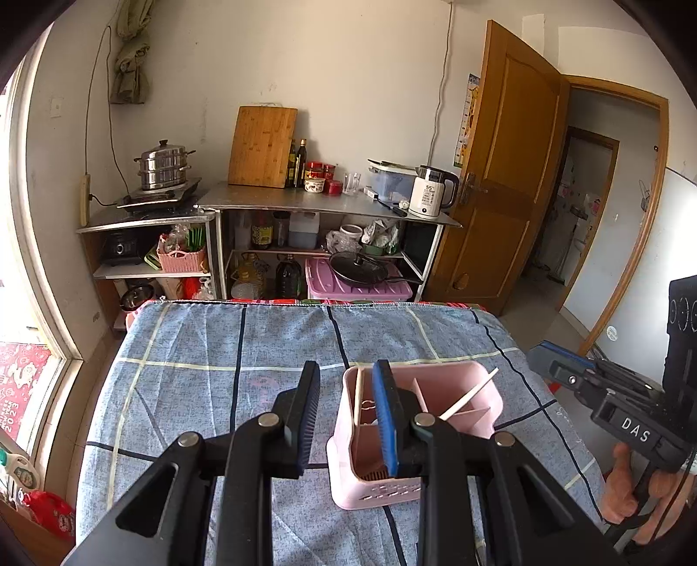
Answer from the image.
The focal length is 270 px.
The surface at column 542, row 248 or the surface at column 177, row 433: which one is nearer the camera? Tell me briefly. The surface at column 177, row 433, I think.
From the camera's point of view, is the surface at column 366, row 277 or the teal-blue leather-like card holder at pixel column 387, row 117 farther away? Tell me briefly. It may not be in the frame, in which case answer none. none
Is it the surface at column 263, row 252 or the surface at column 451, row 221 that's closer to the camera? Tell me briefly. The surface at column 451, row 221 is nearer.
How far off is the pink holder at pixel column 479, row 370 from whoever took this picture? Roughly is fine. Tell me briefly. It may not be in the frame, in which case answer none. The pink holder at pixel column 479, row 370 sits about 245 millimeters away.
